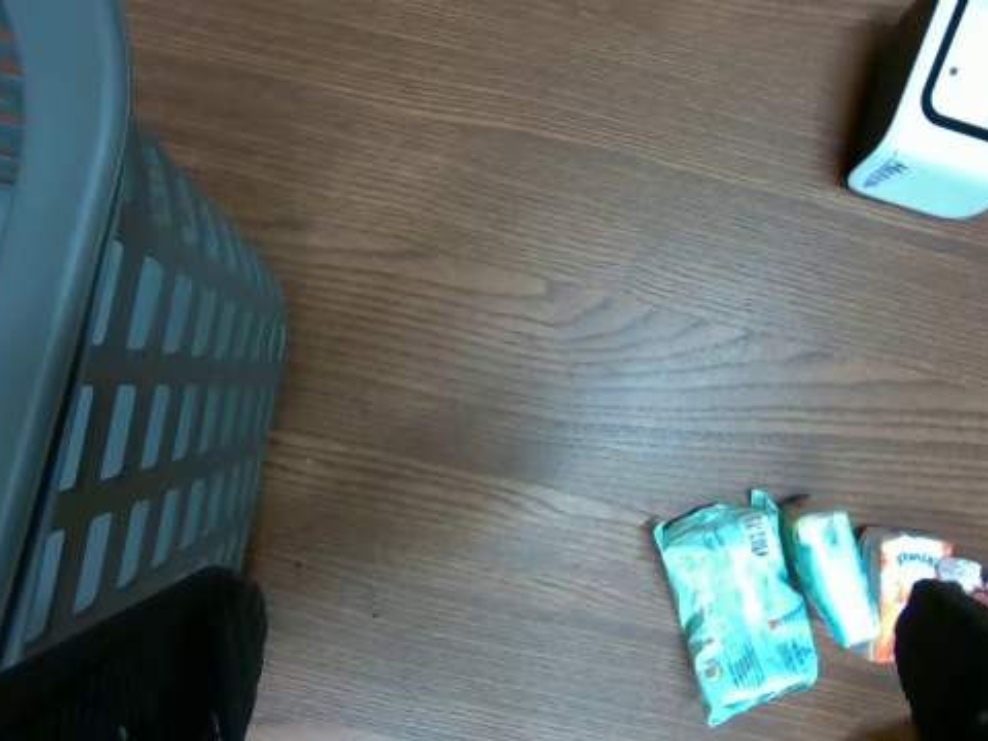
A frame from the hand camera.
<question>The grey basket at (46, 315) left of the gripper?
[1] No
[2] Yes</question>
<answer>2</answer>
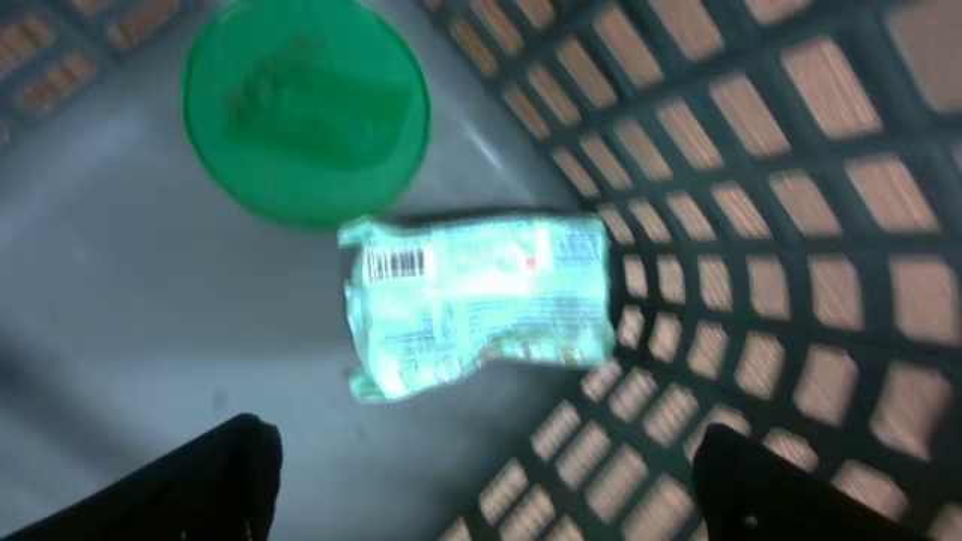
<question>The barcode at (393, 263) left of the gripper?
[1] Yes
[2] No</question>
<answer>1</answer>
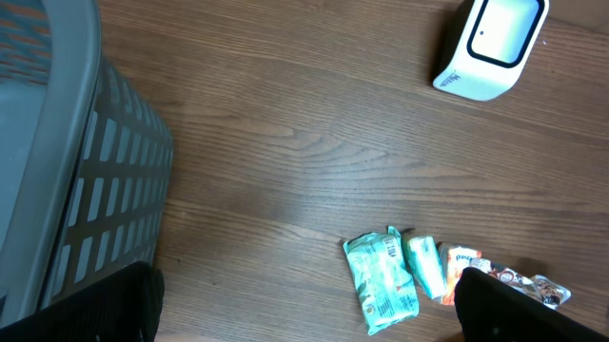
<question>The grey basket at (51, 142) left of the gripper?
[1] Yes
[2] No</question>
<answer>1</answer>
